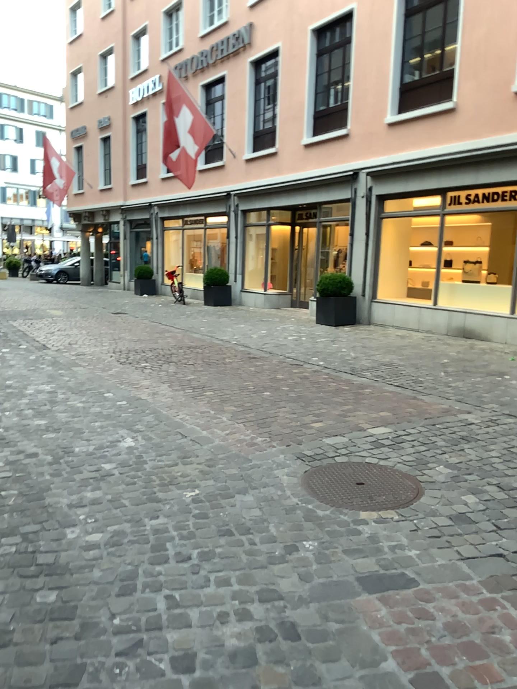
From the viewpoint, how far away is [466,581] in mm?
2420

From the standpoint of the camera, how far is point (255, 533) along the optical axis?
9.28 ft

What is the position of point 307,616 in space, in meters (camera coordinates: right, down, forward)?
(0.19, 1.06, 2.17)

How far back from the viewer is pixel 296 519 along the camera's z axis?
118 inches

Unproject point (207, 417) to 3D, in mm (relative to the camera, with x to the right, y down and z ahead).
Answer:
(-423, 678, 4824)

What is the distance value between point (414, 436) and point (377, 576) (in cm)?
203

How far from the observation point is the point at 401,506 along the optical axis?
3.15 metres

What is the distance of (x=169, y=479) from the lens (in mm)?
3461

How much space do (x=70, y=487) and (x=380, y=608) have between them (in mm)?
1880

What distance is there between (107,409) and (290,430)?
1.62 m

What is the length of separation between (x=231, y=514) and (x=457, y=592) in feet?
3.87

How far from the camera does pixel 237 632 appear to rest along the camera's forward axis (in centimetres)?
206

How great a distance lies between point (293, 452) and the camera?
402cm

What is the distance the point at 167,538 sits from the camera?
2.72 meters

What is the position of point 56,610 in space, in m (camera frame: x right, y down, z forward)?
(-0.75, 1.02, 2.13)

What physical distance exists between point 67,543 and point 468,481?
2316mm

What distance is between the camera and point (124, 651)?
193 cm
